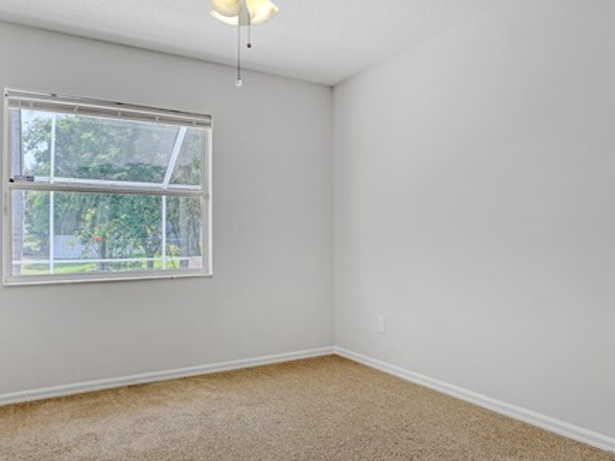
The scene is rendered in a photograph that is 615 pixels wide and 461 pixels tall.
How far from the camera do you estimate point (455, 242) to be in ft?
9.99

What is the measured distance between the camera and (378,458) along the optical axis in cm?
221

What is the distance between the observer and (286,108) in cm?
410

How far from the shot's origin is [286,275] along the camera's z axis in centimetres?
408

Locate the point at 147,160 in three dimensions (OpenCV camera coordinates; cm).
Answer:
(-112, -50, 365)

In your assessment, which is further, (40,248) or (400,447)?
(40,248)

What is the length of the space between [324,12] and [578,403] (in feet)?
8.20

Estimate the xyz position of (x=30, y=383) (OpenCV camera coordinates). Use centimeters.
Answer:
(-168, 93, 321)

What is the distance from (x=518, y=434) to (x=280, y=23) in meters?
2.66

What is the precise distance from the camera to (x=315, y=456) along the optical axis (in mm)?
2270

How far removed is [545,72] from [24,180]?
3102mm

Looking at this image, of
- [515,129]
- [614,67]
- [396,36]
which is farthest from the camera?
[396,36]

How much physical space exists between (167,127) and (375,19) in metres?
1.67

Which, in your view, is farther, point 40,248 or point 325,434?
point 40,248

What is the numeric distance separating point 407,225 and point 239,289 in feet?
4.52

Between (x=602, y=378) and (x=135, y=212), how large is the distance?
3030 mm

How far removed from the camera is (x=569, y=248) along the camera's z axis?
7.76ft

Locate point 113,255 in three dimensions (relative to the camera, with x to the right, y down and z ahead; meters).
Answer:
(-1.31, 0.17, 3.54)

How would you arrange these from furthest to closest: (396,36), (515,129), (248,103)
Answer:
(248,103) > (396,36) > (515,129)

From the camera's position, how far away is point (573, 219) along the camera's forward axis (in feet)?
7.69

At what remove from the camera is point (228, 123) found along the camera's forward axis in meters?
3.85

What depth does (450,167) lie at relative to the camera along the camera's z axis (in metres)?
3.09
